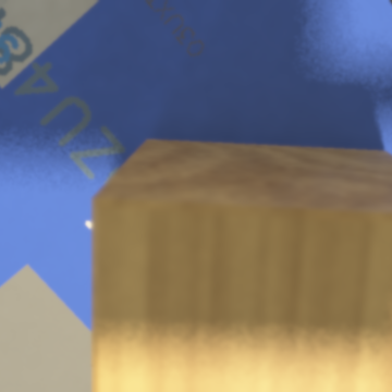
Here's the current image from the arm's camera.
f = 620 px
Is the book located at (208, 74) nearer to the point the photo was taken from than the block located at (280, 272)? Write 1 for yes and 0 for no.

0

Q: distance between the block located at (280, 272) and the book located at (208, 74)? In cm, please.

distance from the block located at (280, 272) to the book located at (208, 74) is roughly 5.9 cm

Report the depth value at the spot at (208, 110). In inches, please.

The distance between the lens and the spot at (208, 110) is 4.9 in.

